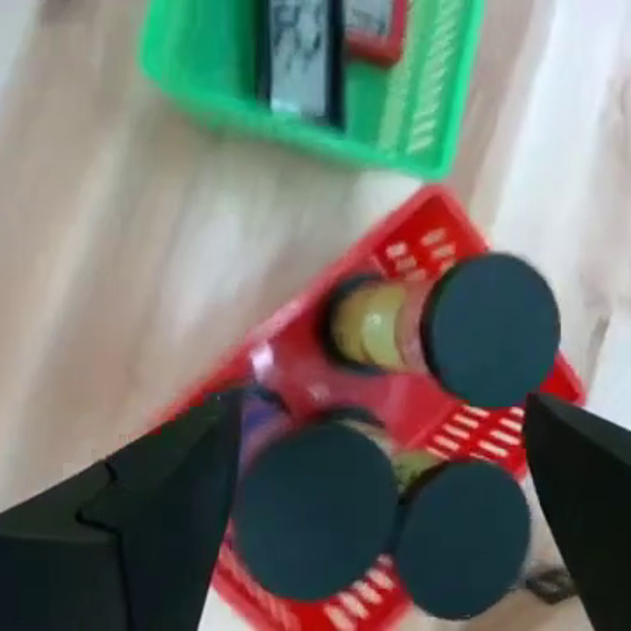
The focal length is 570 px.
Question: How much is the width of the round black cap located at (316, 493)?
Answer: 0.044 m

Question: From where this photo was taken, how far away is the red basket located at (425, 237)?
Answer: 0.230 m

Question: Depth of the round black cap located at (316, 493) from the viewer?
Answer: 0.145 m

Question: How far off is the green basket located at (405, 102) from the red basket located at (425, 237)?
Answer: 0.061 m

